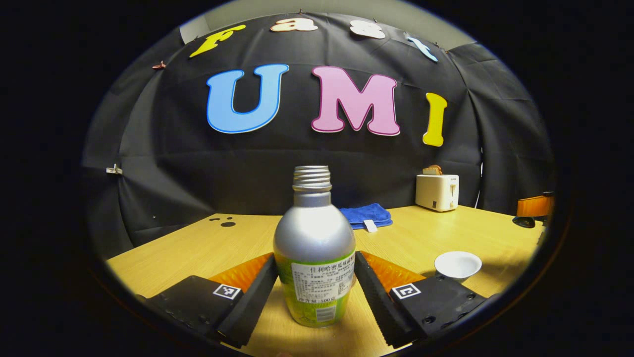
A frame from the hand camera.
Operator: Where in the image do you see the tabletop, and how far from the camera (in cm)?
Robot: column 198, row 248, 26.2 cm
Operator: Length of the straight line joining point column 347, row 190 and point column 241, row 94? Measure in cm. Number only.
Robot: 55.9
